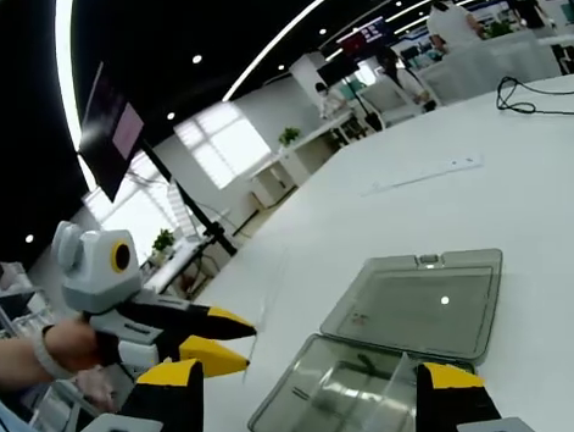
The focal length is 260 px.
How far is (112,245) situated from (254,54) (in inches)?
212.43

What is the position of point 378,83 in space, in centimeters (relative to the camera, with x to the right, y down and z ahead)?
(67.7, -106.0, 174.4)

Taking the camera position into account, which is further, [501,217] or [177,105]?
[177,105]

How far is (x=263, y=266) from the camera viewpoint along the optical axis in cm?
60.6

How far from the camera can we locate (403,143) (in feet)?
2.35

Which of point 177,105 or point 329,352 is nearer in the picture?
point 329,352

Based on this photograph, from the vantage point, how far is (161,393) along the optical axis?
0.312 feet

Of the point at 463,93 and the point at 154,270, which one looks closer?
the point at 463,93

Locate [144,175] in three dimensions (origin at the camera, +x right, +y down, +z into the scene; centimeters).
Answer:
(-269.7, -84.3, 432.8)

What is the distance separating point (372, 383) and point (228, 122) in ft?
18.93

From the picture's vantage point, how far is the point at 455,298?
0.18 metres

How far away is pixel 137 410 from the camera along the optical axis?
7.8 centimetres

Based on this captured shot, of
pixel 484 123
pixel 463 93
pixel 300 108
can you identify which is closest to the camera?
pixel 484 123

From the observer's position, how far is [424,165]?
0.49 metres

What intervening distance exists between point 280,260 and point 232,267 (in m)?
0.26

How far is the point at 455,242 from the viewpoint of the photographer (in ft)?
0.86

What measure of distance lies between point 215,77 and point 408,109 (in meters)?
4.04

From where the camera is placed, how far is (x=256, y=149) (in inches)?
217.63

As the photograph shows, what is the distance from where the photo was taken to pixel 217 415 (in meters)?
0.26

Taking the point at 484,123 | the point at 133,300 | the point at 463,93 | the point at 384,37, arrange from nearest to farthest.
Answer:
1. the point at 133,300
2. the point at 484,123
3. the point at 463,93
4. the point at 384,37

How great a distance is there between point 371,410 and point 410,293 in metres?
0.12

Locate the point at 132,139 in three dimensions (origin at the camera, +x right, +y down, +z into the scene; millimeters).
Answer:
(-532, -277, 748)

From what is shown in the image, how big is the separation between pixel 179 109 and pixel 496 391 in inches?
220.44
